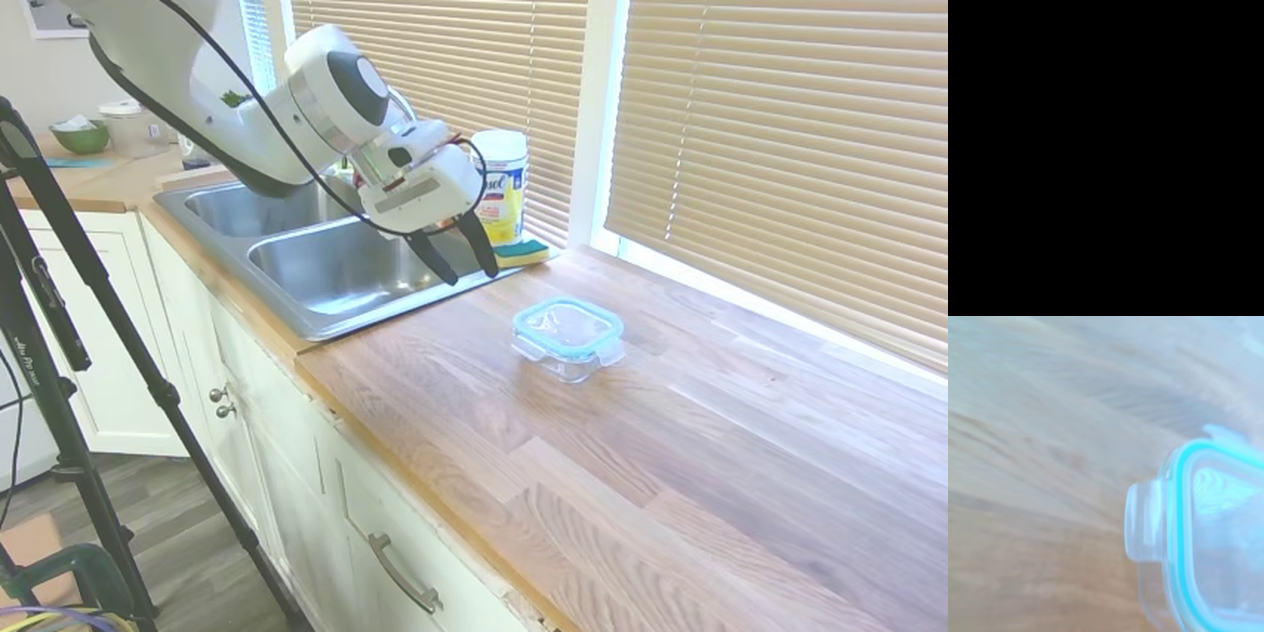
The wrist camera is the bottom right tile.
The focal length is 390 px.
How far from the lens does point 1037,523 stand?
254 mm

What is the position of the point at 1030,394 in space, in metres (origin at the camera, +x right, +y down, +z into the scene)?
(-0.055, -0.058, 0.287)

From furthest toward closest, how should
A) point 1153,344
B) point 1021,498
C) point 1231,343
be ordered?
1. point 1231,343
2. point 1153,344
3. point 1021,498

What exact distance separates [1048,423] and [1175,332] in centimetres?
19.4

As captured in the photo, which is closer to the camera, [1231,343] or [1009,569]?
[1009,569]

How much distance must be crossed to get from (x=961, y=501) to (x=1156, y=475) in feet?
0.52

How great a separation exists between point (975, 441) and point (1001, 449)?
0.02m

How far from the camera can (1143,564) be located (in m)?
0.29

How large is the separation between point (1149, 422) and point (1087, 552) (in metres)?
0.13

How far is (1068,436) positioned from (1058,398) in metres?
0.03

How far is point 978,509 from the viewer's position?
0.777 feet

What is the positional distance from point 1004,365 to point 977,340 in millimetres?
24

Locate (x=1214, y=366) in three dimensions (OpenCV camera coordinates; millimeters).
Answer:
(114, -113, 420)

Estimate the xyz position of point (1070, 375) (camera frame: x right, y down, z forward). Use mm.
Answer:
(-28, -78, 313)

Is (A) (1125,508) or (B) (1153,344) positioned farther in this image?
(B) (1153,344)

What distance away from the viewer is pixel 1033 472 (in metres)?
0.27

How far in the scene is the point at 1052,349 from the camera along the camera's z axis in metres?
0.31

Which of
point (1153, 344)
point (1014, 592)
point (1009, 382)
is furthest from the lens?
point (1153, 344)

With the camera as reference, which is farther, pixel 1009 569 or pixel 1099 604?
pixel 1099 604

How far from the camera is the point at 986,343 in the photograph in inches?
11.05

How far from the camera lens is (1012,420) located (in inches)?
10.68

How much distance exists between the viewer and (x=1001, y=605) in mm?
225

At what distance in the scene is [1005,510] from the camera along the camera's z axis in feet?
0.81
